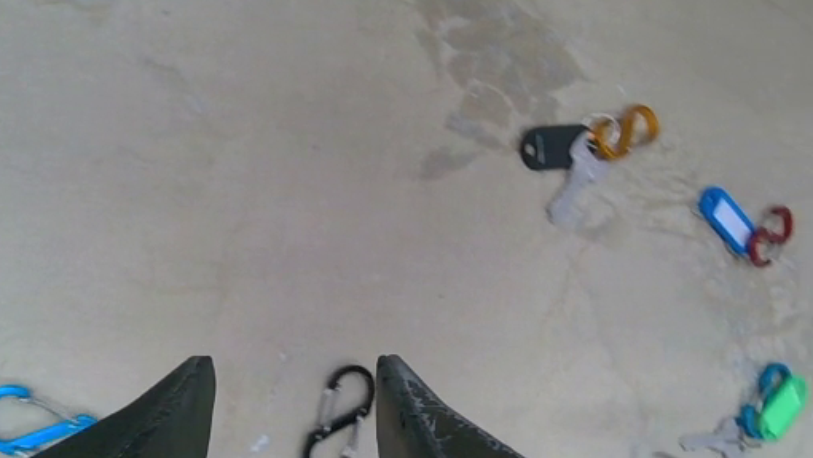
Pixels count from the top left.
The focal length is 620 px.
Q: Drawing a vertical divider line midway between the black clip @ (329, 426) and the blue carabiner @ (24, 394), which side of it is the blue carabiner on, right or left?
A: left
Q: Explaining to a person looking back at the camera: is the blue carabiner on their right or left relative to the black clip?
A: right
